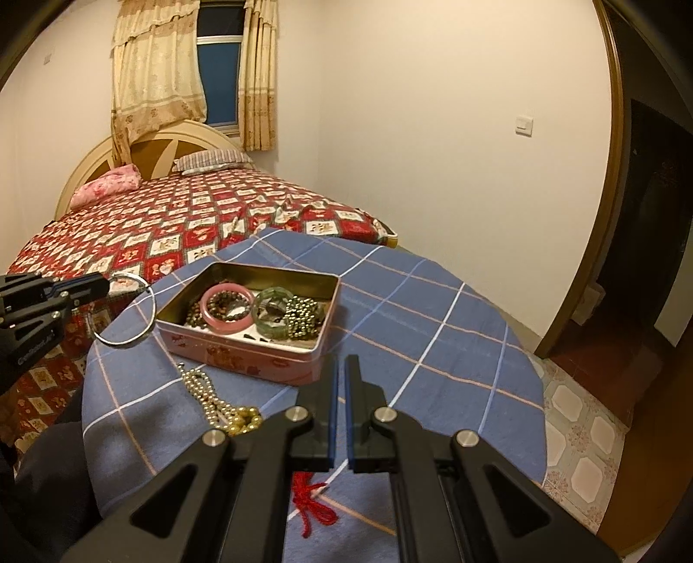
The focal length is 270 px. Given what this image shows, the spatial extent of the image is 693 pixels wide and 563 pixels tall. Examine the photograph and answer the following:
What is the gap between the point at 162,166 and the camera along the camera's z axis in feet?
5.598

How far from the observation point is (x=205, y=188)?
1.173 meters

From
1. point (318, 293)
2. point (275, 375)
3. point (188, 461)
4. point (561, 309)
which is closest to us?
point (188, 461)

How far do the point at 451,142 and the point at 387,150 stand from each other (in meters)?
0.543

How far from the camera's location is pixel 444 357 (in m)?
0.294

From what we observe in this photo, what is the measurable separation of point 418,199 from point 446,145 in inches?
16.20

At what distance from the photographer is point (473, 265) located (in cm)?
137.0

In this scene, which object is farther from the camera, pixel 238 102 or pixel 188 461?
pixel 238 102

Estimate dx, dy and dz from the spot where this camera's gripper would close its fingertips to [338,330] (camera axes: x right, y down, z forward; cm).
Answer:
(0.0, 0.8, 20.5)

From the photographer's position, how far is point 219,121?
185.8 cm

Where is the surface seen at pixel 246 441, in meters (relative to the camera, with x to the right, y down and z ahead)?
(-0.028, 0.044, 0.068)

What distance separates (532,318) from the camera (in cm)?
110.9

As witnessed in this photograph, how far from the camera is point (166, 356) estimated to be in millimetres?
269

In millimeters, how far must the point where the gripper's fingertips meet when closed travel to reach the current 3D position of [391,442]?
62

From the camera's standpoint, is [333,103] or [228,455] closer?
[228,455]

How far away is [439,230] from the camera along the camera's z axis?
1.505m

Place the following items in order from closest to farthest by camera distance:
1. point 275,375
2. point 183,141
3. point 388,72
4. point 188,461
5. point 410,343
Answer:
point 188,461, point 275,375, point 410,343, point 388,72, point 183,141

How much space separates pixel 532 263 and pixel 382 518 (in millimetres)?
1329

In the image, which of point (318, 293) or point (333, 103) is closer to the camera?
point (318, 293)

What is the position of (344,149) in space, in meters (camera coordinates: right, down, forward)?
(0.051, -1.254, 2.043)

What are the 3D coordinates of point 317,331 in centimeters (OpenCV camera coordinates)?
(-2.5, 4.5, 32.3)

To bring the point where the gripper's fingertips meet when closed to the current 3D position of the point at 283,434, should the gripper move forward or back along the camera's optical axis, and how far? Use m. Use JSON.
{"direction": "back", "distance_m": 0.062}

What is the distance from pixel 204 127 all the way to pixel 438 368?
8.151 ft

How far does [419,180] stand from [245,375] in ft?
5.252

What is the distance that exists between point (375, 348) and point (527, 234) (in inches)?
46.66

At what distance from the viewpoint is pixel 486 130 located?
3.302 ft

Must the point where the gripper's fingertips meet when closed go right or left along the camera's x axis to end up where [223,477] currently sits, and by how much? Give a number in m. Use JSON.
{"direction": "left", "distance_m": 0.032}
